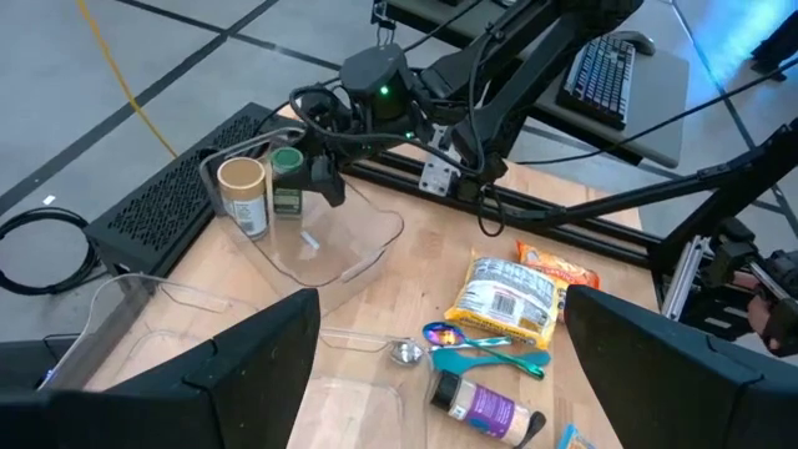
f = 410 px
Operator: If the tan-lidded spice jar near x=243, y=193 were slid sideways to the farther side edge of the photo, which edge would it reach, right or left?
Robot: Right.
Operator: To drag the tan-lidded spice jar near x=243, y=193 toward the middle of the image, which side of it do you hold, left or right?
Robot: Right.
